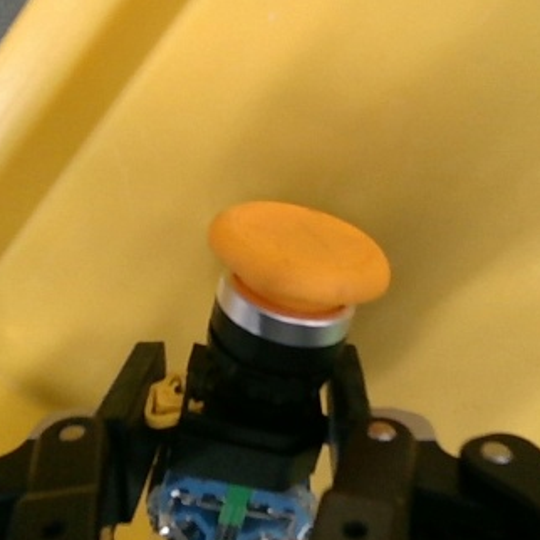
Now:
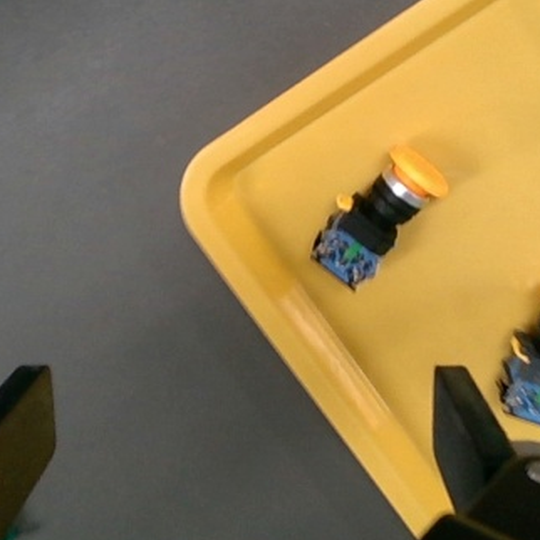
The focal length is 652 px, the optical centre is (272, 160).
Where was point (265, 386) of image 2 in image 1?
out of view
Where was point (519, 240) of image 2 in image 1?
out of view
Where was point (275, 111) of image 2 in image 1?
out of view
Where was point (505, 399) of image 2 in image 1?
out of view
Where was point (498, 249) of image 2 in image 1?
[508, 306]
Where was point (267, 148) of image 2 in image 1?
out of view
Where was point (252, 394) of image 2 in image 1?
out of view
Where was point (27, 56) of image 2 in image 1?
out of view
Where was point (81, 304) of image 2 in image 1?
out of view
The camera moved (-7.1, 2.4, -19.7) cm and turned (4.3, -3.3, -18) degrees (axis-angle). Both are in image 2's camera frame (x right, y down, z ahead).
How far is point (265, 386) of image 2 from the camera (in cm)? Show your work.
In image 1: out of view, so can't triangulate
Estimated depth ≈ 41.7 cm
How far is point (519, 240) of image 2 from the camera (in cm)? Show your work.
In image 1: out of view, so can't triangulate
Estimated depth ≈ 37.1 cm
